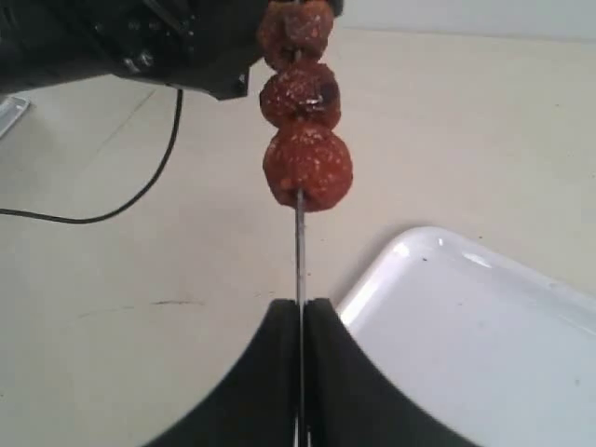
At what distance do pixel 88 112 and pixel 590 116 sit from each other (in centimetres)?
72.8

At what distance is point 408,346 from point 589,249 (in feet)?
0.38

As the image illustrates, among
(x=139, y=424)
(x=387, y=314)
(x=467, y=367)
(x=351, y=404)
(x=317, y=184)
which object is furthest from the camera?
(x=139, y=424)

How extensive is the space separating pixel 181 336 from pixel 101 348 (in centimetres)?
9.6

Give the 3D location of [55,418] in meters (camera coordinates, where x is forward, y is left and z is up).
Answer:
(0.404, 0.211, -0.187)

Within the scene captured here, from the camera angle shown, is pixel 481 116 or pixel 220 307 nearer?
pixel 481 116

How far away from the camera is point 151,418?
35.0 cm

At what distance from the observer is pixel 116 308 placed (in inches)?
17.56

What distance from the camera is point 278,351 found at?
0.09 m

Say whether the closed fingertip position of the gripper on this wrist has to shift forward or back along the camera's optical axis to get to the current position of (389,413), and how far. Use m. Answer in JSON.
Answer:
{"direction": "back", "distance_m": 0.051}

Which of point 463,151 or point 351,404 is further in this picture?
point 463,151

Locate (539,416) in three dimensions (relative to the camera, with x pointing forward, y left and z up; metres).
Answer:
(0.225, -0.118, -0.103)

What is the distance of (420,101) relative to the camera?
1.275 ft

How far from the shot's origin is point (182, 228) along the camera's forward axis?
0.46m

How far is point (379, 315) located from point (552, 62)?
226mm

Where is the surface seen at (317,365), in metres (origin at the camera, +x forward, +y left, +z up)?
(0.085, -0.004, -0.030)

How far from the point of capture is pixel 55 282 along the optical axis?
53.0cm

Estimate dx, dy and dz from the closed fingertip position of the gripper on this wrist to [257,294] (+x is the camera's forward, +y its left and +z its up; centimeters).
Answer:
(24.3, 3.3, -3.8)

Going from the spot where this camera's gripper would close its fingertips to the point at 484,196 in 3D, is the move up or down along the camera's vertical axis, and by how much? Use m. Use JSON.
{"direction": "up", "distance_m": 0.039}

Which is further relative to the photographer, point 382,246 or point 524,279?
point 382,246

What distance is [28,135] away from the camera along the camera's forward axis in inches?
34.43

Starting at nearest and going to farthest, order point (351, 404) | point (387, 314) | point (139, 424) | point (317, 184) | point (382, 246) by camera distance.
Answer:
point (351, 404), point (317, 184), point (387, 314), point (382, 246), point (139, 424)

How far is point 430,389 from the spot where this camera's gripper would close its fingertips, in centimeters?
16.9

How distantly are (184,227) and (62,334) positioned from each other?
0.16 metres

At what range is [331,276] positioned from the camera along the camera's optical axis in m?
0.34

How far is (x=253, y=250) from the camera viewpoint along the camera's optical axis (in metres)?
0.39

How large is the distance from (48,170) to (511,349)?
2.316 feet
